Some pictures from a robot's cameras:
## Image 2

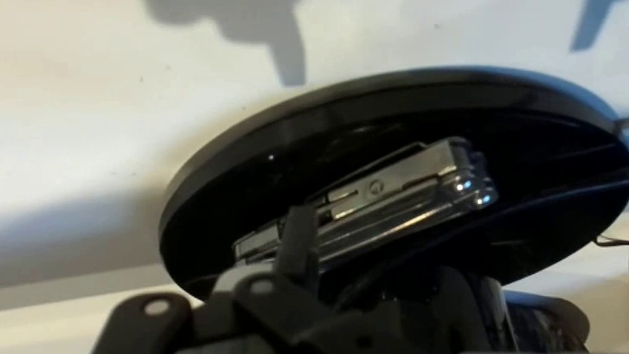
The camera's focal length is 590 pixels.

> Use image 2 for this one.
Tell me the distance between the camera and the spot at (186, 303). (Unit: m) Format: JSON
{"result_m": 0.113}
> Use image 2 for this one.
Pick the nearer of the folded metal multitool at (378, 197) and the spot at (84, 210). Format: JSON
{"result": "folded metal multitool at (378, 197)"}
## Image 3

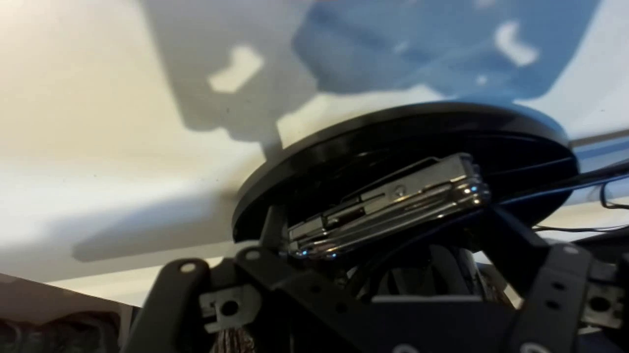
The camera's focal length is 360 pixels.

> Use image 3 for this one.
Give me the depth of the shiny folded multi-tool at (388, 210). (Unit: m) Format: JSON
{"result_m": 0.160}
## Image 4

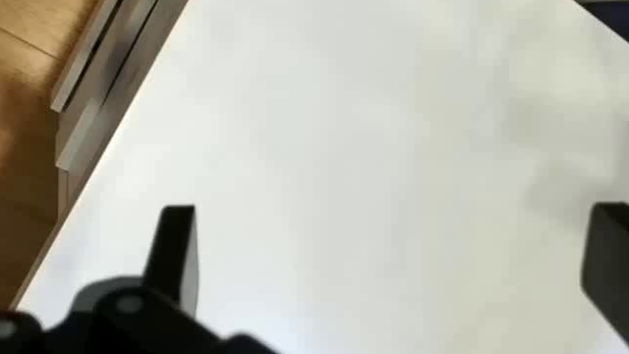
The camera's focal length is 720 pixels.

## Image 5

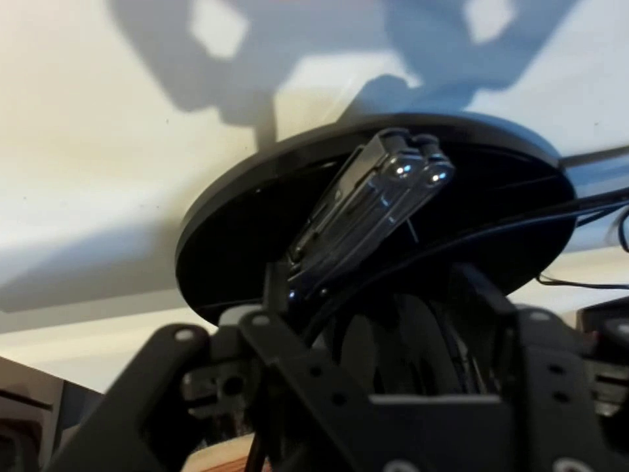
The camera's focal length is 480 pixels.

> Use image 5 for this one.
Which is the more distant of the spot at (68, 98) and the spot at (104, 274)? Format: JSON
{"result": "spot at (104, 274)"}
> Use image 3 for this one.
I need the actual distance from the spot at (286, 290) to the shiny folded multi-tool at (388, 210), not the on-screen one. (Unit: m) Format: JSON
{"result_m": 0.080}
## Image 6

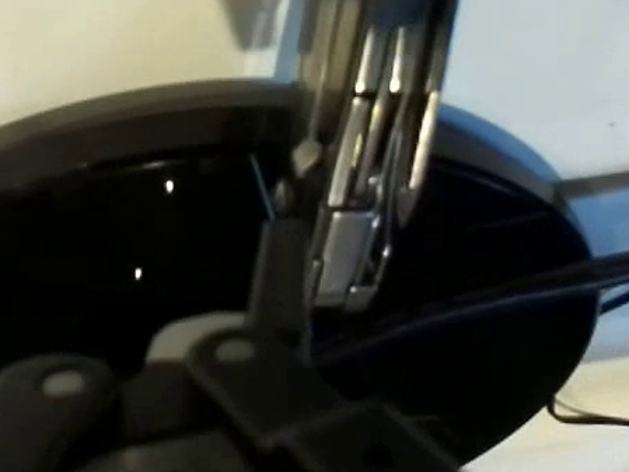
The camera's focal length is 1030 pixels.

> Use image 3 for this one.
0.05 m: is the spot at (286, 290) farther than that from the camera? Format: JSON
{"result": true}
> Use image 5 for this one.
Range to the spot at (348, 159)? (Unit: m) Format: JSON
{"result_m": 0.182}
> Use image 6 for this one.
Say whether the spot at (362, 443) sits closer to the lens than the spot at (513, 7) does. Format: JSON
{"result": true}
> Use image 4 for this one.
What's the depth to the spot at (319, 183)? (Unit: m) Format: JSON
{"result_m": 0.622}
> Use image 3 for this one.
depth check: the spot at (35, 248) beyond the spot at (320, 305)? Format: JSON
{"result": true}
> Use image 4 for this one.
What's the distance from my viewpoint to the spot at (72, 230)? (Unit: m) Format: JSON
{"result_m": 0.569}
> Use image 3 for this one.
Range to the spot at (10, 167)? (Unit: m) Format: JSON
{"result_m": 0.157}
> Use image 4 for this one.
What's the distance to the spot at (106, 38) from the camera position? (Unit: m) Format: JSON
{"result_m": 1.212}
